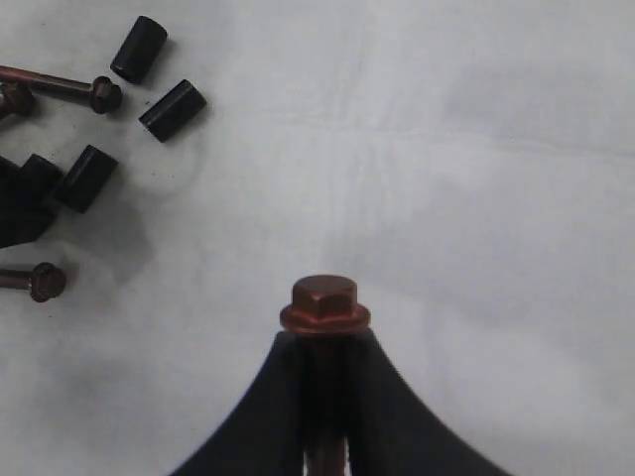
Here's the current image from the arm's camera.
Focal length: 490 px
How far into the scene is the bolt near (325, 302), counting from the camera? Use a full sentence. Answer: Looking through the camera, the bolt near (325, 302) is about 9.8 cm away.
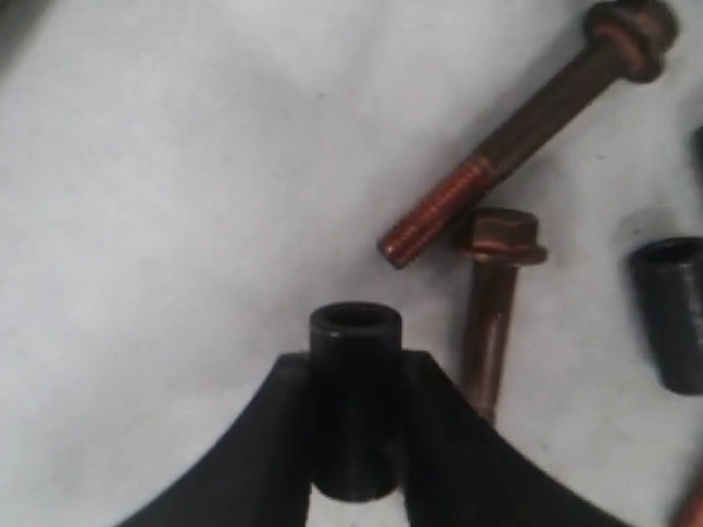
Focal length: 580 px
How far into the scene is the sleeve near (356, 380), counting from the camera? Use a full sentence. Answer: Looking through the camera, the sleeve near (356, 380) is about 10.2 cm away.
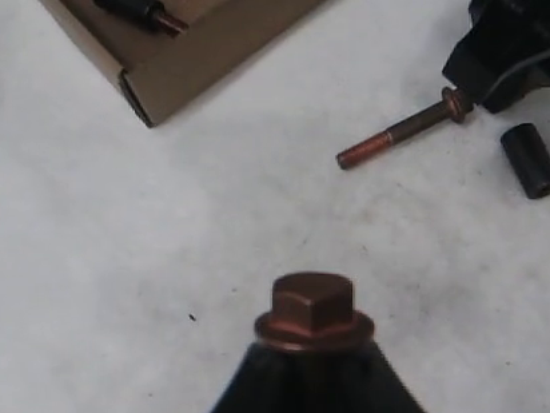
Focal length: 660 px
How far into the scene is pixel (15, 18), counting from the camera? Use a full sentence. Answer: Looking through the camera, pixel (15, 18) is about 39.5 cm away.
